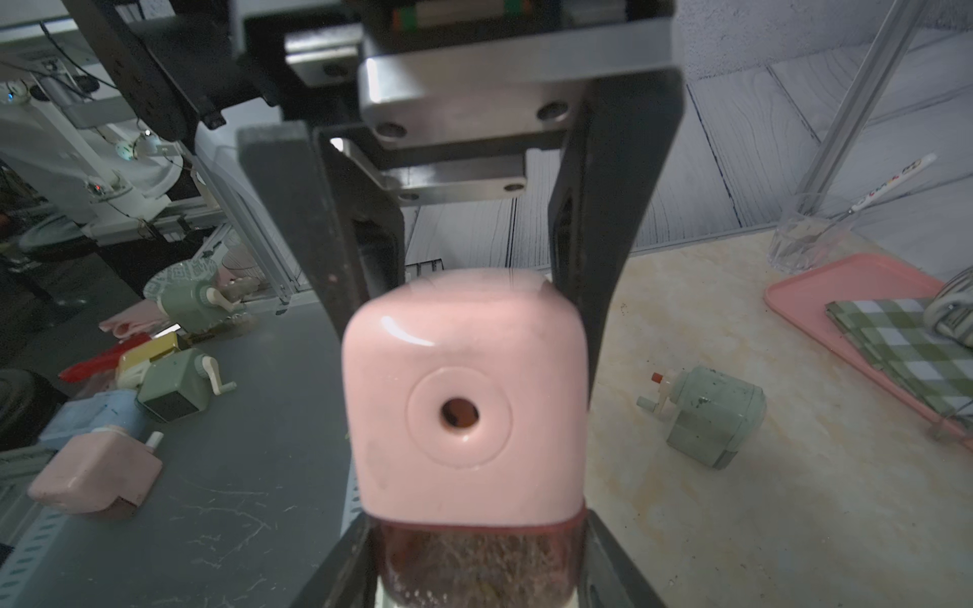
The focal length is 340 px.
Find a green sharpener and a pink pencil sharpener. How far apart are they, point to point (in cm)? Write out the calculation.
Green sharpener: at (180, 383), depth ≈ 46.0 cm
Pink pencil sharpener: at (464, 353), depth ≈ 7.0 cm
Gap across the image ≈ 40.9 cm
Depth gap = 46.0 - 7.0 = 39.0 cm
Total distance = sqrt(gap across the image^2 + depth gap^2) = sqrt(40.9^2 + 39.0^2) = 56.5 cm
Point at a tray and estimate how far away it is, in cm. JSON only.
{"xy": [866, 275], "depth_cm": 54.0}
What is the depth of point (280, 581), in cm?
33.0
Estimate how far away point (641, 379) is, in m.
0.450
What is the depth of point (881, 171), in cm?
52.9
